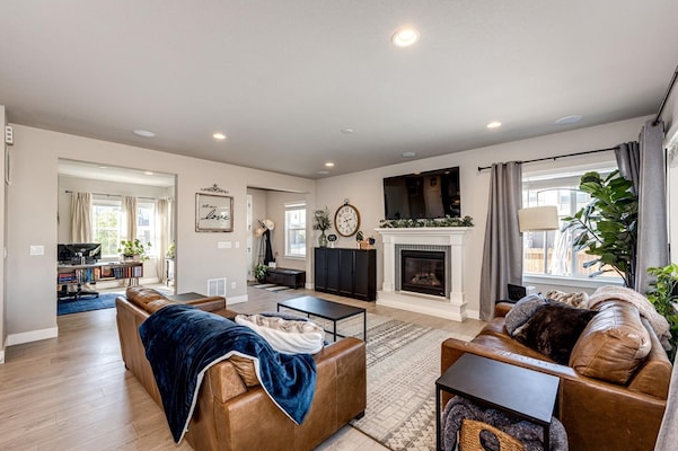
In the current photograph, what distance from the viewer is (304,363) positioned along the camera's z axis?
5.40 ft

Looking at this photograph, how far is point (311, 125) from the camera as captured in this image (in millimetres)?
3554

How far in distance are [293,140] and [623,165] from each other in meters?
3.93

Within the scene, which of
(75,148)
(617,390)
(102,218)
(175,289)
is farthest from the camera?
(102,218)

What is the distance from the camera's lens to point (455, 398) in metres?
1.62

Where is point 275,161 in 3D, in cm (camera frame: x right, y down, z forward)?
(-115, -115, 532)

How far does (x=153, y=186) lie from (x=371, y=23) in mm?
8099

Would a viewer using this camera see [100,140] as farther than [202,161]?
No

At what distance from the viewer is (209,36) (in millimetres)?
1906

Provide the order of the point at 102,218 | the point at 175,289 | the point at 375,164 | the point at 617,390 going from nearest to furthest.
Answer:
1. the point at 617,390
2. the point at 175,289
3. the point at 375,164
4. the point at 102,218

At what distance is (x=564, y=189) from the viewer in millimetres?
4155

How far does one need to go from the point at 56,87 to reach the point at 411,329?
461cm

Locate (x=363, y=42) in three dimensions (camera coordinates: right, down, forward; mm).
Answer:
(162, -1227, 2002)

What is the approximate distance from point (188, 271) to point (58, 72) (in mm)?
3322

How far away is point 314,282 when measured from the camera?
6.97 meters

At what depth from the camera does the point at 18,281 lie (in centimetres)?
347

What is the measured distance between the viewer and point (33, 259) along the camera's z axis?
11.7ft

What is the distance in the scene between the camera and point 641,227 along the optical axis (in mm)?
3008

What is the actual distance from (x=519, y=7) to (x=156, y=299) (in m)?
3.31

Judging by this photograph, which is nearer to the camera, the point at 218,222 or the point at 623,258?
the point at 623,258

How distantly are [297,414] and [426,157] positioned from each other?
183 inches

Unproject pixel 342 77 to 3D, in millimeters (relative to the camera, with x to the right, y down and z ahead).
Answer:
(23, -1222, 2457)

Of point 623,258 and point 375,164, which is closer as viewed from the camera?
point 623,258
